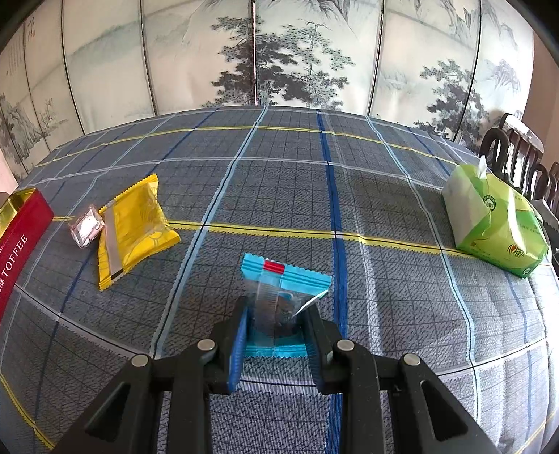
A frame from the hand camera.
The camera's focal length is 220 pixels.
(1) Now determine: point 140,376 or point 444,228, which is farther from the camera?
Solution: point 444,228
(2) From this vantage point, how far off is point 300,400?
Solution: 3.4 inches
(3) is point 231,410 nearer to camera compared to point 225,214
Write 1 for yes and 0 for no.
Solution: 1
